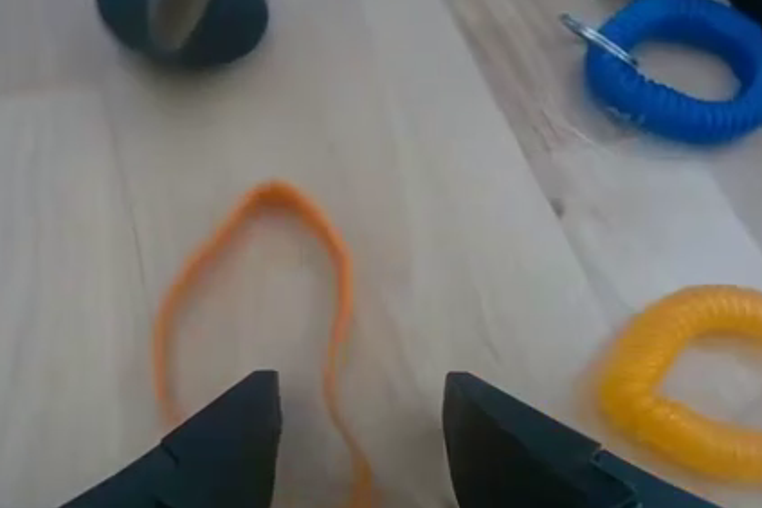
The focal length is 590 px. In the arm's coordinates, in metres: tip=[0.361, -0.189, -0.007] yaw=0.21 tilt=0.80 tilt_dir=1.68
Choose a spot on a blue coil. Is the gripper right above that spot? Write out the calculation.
Blue coil: pixel (678, 65)
Spot straight below the gripper: (355, 403)
Gap right in the image ≈ 0.093 m
Gap up in the image ≈ 0.096 m
Image right, in the arm's axes = (cos(yaw), sin(yaw)) = (cos(0.21), sin(0.21)) = (0.978, 0.208)
Image up, in the arm's axes = (-sin(yaw), cos(yaw)) = (-0.208, 0.978)
Move = gap right × image right + gap up × image up = 0.093 × (0.978, 0.208) + 0.096 × (-0.208, 0.978) = (0.071, 0.113) m
Goal = tip + move = (0.361, -0.189) + (0.071, 0.113) = (0.432, -0.076) m
Length of the move = √(0.071² + 0.113²) = 0.133 m
Lined up (within 0.02 m)? 0.133 ≥ 0.02, so no
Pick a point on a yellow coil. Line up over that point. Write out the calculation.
Yellow coil: pixel (732, 382)
Spot straight below the gripper: (355, 403)
Gap right in the image ≈ 0.081 m
Gap up in the image ≈ 0.007 m
Image right, in the arm's axes = (cos(yaw), sin(yaw)) = (cos(0.21), sin(0.21)) = (0.978, 0.208)
Image up, in the arm's axes = (-sin(yaw), cos(yaw)) = (-0.208, 0.978)
Move = gap right × image right + gap up × image up = 0.081 × (0.978, 0.208) + 0.007 × (-0.208, 0.978) = (0.078, 0.024) m
Goal = tip + move = (0.361, -0.189) + (0.078, 0.024) = (0.439, -0.165) m
Length of the move = √(0.078² + 0.024²) = 0.082 m
Lined up to begin with (within 0.02 m)? 0.082 ≥ 0.02, so no
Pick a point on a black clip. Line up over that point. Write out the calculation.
Black clip: pixel (182, 9)
Spot straight below the gripper: (355, 403)
Gap right in the image ≈ -0.039 m
Gap up in the image ≈ 0.085 m
Image right, in the arm's axes = (cos(yaw), sin(yaw)) = (cos(0.21), sin(0.21)) = (0.978, 0.208)
Image up, in the arm's axes = (-sin(yaw), cos(yaw)) = (-0.208, 0.978)
Move = gap right × image right + gap up × image up = -0.039 × (0.978, 0.208) + 0.085 × (-0.208, 0.978) = (-0.056, 0.075) m
Goal = tip + move = (0.361, -0.189) + (-0.056, 0.075) = (0.305, -0.114) m
Length of the move = √((-0.056)² + 0.075²) = 0.094 m
Lined up to begin with (within 0.02 m)? 0.094 ≥ 0.02, so no
